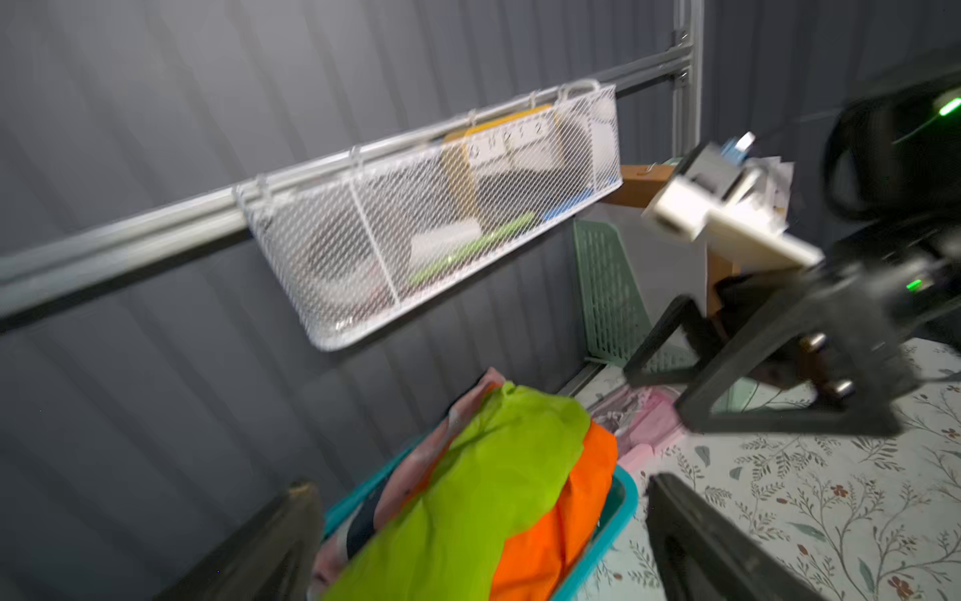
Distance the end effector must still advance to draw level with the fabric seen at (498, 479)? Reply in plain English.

The gripper's remaining advance to be level with the fabric seen at (498, 479) is 14.1 cm.

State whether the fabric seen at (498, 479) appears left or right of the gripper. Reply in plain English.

In the photo, the fabric seen at (498, 479) is found to the right of the gripper.

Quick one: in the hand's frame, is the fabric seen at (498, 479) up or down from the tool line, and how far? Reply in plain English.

The up/down offset of the fabric seen at (498, 479) from the tool axis, in gripper coordinates, is 18.5 cm down.

